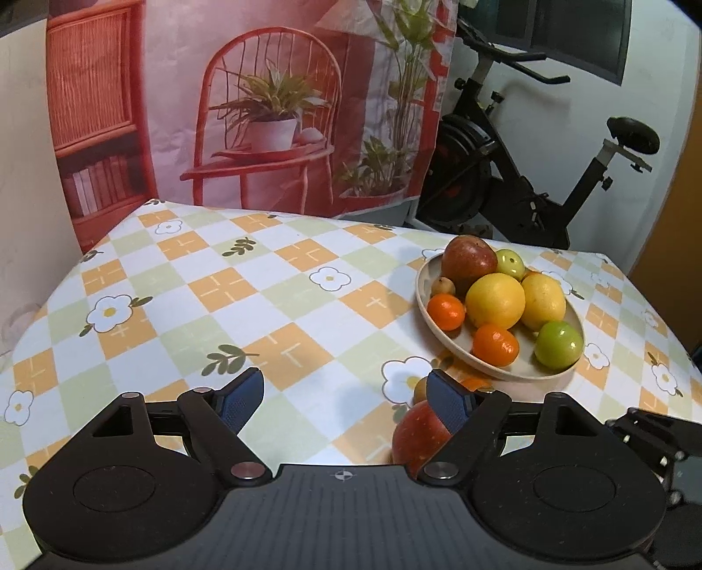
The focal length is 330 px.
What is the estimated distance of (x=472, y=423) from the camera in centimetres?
8.0

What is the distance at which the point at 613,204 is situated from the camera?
3.293 feet

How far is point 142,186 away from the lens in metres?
0.598

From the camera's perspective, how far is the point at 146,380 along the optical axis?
225 mm

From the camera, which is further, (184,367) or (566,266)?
(566,266)

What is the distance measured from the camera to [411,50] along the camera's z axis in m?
0.849

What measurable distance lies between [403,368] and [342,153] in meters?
0.850

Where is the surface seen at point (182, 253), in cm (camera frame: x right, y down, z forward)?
(-19.7, -5.3, 36.4)

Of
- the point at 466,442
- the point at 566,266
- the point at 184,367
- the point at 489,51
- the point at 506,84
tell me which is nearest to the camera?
the point at 466,442

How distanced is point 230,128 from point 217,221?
1.289 ft

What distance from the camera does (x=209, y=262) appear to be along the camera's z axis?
35.5 cm

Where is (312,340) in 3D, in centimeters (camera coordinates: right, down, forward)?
(-2.8, 3.7, 28.3)

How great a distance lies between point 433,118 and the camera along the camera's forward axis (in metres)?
1.103

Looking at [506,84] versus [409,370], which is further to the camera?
[506,84]

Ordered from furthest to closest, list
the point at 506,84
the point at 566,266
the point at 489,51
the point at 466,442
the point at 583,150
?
the point at 506,84 → the point at 583,150 → the point at 489,51 → the point at 566,266 → the point at 466,442

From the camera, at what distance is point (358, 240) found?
425 millimetres

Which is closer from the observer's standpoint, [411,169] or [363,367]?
[363,367]

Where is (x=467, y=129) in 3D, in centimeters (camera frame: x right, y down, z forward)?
(49.6, -67.4, 112.9)

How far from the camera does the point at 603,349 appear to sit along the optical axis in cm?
30.3

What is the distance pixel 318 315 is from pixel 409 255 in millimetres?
164

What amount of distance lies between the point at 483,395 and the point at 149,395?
0.232 m

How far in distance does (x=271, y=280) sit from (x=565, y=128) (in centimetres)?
141.9

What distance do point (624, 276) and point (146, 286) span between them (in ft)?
2.530
